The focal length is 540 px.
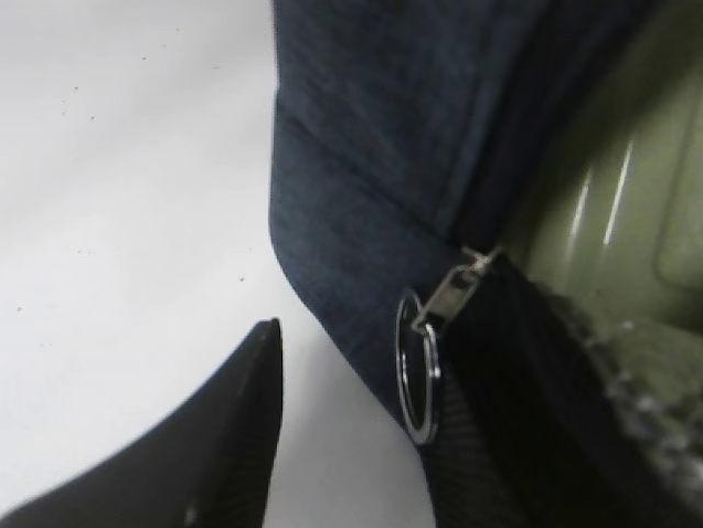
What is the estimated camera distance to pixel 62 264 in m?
0.164

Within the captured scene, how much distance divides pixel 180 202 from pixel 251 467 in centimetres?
11.0

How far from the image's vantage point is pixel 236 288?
15.9 centimetres

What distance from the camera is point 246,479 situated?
83mm

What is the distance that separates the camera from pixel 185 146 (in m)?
0.188

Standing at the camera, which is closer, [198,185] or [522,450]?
[522,450]

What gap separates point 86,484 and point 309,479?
0.076 meters

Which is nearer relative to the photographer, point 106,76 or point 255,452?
point 255,452

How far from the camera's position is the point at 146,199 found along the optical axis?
17.6 cm

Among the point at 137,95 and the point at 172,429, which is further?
the point at 137,95

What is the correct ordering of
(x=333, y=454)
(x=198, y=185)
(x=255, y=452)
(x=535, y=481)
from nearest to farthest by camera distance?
(x=535, y=481), (x=255, y=452), (x=333, y=454), (x=198, y=185)

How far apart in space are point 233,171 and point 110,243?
0.146 ft

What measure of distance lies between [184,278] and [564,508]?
12.6cm

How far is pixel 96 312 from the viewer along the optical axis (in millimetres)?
156

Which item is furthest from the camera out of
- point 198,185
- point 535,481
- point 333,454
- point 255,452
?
point 198,185

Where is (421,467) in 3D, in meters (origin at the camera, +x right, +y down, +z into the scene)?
(0.017, 0.050, 0.136)

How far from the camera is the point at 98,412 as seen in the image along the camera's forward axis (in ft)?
0.461

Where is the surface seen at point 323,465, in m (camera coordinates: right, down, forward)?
(-0.007, 0.049, 0.135)

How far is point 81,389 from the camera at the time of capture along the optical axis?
144mm

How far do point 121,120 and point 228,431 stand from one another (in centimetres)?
15.2

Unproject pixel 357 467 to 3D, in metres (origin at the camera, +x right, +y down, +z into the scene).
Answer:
(0.001, 0.049, 0.134)

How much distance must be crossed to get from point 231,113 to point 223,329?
0.279 feet

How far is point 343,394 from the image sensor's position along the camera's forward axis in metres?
0.142
